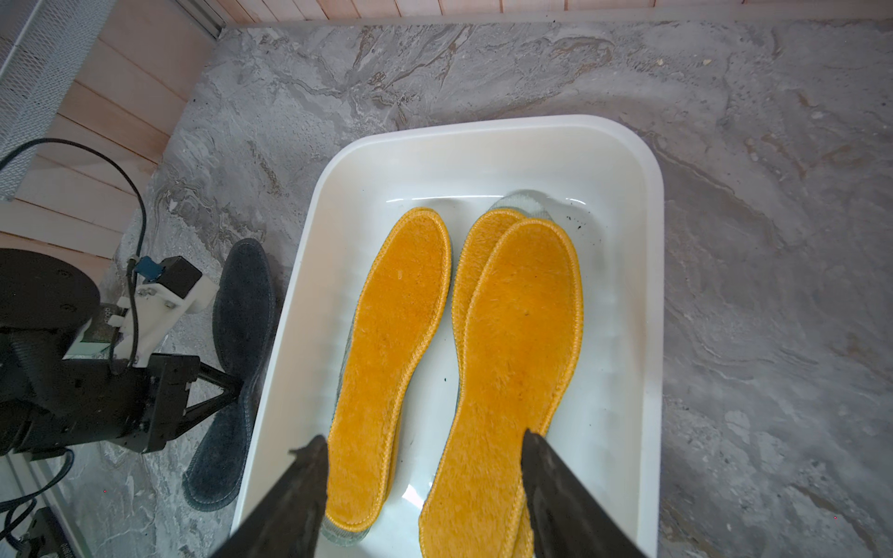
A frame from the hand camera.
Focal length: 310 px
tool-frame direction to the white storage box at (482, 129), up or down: up
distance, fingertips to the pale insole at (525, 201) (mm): 205
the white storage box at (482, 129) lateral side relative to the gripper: right
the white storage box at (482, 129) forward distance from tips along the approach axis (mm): 186
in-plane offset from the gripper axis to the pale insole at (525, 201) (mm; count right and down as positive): [76, -25]
